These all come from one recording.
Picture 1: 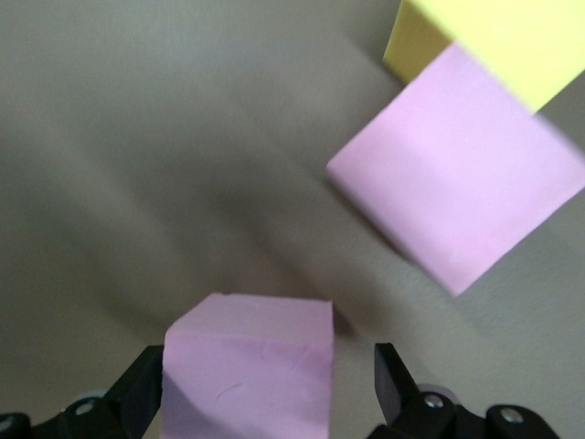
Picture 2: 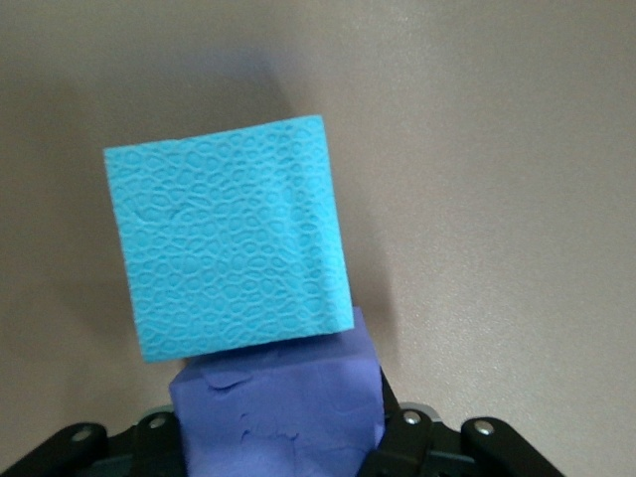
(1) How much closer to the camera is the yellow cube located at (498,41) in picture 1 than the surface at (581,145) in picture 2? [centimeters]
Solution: 4.4cm
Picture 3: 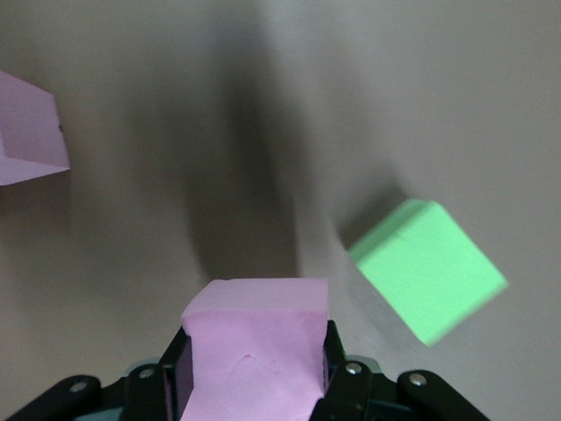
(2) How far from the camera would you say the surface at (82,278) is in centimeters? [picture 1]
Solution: 19.5cm
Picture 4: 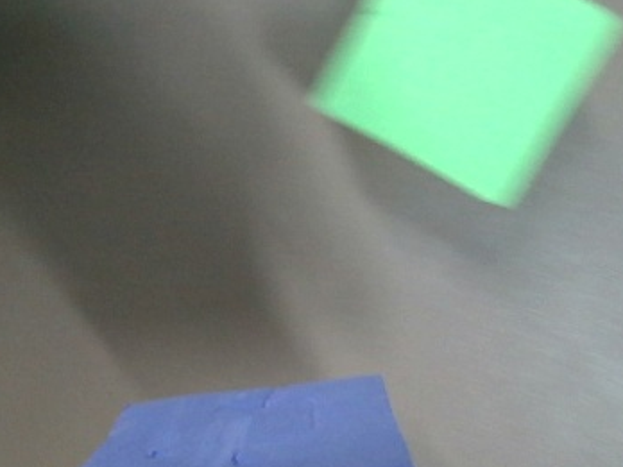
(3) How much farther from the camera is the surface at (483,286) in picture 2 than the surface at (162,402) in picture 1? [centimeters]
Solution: 3.7cm
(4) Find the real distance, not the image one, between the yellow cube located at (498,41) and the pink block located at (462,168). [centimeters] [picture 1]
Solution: 4.3cm
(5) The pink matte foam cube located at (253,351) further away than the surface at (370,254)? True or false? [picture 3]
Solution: false
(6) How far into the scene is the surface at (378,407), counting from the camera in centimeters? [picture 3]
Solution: 10.3cm
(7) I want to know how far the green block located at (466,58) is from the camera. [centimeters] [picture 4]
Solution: 19.2cm
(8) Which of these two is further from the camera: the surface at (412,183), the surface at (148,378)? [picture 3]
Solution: the surface at (412,183)
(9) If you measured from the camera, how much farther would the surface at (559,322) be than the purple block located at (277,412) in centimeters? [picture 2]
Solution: 5.6cm
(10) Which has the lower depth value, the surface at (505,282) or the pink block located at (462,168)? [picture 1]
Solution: the pink block located at (462,168)
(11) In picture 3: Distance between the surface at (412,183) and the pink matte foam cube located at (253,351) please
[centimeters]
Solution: 17.9cm
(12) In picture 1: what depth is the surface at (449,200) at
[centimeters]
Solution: 11.7cm
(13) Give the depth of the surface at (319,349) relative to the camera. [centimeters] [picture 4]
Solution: 26.5cm
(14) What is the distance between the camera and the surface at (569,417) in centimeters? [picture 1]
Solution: 17.1cm
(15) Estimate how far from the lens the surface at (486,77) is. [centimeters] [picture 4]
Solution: 19.2cm
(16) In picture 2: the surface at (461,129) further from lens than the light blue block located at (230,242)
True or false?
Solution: true
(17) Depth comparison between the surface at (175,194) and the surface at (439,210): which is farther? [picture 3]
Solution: the surface at (175,194)
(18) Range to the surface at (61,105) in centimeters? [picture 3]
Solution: 27.4cm
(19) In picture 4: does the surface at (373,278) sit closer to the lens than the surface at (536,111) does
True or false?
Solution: false
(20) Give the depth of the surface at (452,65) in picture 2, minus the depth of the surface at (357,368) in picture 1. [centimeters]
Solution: -2.5cm
